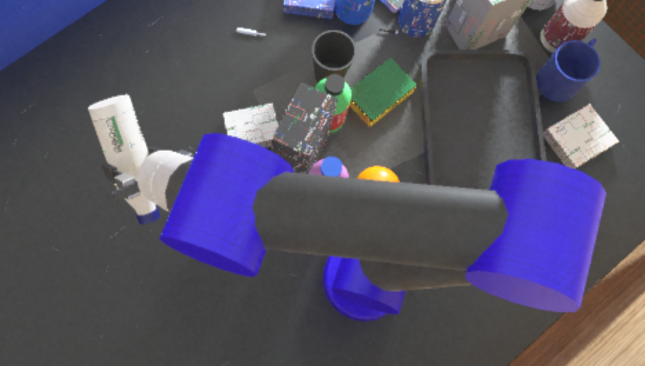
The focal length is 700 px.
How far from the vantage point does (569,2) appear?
3.758 ft

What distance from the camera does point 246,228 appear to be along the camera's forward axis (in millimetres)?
615

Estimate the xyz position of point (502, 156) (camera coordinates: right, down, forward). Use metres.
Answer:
(0.298, -0.044, 1.187)

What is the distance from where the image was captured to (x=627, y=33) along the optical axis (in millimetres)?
1514

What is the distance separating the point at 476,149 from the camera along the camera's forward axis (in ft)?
3.89

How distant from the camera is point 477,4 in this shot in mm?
1115

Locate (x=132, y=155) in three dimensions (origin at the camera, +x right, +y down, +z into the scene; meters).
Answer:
(-0.243, -0.035, 0.881)

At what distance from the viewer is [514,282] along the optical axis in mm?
596

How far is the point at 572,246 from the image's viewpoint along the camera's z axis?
0.59 meters

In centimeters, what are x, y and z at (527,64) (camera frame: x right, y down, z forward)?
(35.1, -20.4, 122.4)

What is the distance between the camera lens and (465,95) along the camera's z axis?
1213 millimetres

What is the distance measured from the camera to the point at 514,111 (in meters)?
1.21
